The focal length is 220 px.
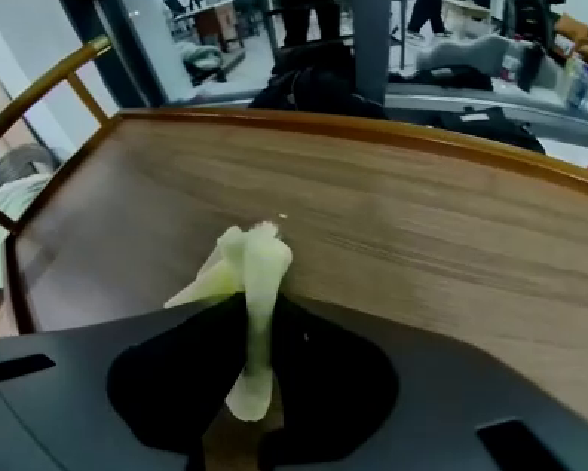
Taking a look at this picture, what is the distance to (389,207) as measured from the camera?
0.441 ft

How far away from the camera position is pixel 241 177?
0.545 feet

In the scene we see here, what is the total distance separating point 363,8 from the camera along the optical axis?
31.1 centimetres

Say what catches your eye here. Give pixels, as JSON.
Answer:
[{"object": "small pale yellow-green cloth", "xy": [245, 262]}]

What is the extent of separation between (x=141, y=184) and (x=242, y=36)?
4.027 meters

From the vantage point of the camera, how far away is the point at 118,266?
0.145m

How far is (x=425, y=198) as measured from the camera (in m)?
0.132

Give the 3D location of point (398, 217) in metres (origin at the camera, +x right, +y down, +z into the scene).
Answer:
(0.062, -0.009, 0.130)

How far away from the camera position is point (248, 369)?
112mm

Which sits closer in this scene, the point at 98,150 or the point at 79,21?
the point at 98,150

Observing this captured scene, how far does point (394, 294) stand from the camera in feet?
0.369

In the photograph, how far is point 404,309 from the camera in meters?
0.108

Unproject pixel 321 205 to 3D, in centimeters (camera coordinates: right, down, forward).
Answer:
(1.8, -1.8, 14.3)

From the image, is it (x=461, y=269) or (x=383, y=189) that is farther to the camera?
(x=383, y=189)

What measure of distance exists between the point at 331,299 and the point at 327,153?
10.3 centimetres

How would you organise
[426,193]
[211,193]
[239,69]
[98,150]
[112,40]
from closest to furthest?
[426,193], [211,193], [98,150], [112,40], [239,69]

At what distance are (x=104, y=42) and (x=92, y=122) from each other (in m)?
0.585

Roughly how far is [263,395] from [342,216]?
0.361 feet
